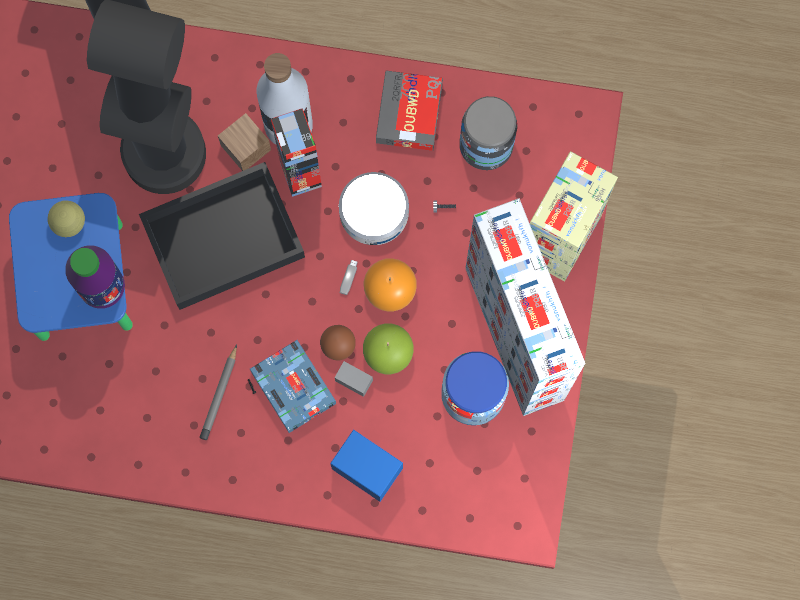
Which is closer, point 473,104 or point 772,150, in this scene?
point 473,104

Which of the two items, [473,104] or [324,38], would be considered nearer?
[473,104]

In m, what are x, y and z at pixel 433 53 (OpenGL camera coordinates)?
(0.057, 0.418, -3.331)

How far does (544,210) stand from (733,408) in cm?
110.2

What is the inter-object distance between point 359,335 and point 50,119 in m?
0.47

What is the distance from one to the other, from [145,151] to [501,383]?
497mm

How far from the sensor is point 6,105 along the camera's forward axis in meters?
2.43

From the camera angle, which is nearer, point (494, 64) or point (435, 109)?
point (435, 109)

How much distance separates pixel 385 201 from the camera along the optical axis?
2.38 metres

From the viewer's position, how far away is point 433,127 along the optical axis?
2401mm

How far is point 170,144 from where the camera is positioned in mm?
2213

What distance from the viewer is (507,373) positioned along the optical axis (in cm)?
235.7

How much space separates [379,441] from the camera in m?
2.35

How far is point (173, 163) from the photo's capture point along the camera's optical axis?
2.37 m

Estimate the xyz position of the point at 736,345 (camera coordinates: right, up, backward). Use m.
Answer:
(0.554, -0.075, -3.233)

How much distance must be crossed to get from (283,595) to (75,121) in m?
1.02

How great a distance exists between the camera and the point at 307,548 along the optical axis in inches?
124.63
